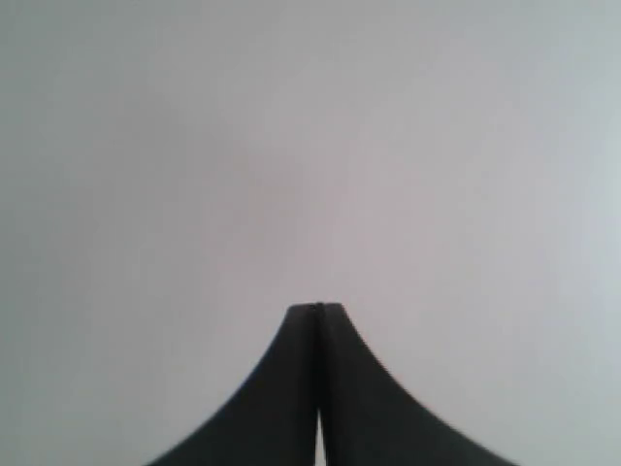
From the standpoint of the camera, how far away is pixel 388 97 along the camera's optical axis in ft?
1.593

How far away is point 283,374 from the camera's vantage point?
0.272 feet

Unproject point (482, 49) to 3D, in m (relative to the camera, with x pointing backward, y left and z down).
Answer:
(-0.498, -0.180, -0.168)

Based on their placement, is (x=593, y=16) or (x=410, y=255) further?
(x=593, y=16)

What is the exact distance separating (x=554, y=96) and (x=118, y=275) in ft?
1.550

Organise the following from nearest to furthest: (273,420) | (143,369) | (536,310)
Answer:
(273,420) < (143,369) < (536,310)

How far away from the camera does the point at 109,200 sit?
45.8cm

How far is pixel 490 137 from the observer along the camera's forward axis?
1.618 ft

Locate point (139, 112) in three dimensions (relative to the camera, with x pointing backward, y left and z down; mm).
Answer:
(-466, 164, -96)

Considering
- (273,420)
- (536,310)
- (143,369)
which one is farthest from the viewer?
(536,310)

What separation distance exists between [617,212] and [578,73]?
0.490 feet

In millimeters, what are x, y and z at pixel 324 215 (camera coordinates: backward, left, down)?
(-471, -16, 4)

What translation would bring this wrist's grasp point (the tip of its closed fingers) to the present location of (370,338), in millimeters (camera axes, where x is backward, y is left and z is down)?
(-348, -58, 92)

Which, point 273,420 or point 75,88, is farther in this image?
point 75,88

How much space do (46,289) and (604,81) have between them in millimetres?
596

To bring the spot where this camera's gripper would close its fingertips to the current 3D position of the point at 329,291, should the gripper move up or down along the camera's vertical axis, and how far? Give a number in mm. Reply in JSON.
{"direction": "down", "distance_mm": 47}

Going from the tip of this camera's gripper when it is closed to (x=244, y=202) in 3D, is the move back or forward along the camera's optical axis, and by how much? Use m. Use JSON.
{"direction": "forward", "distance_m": 0.346}

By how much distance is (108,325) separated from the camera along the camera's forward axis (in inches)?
17.78

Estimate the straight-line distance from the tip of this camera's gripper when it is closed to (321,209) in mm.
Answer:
353

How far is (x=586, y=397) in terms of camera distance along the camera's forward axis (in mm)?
478

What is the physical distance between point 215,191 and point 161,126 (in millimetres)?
82

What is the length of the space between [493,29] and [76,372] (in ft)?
1.746

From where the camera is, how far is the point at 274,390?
78mm

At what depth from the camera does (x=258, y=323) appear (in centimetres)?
45.9

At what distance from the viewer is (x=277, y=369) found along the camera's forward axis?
85mm

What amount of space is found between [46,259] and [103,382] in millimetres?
127
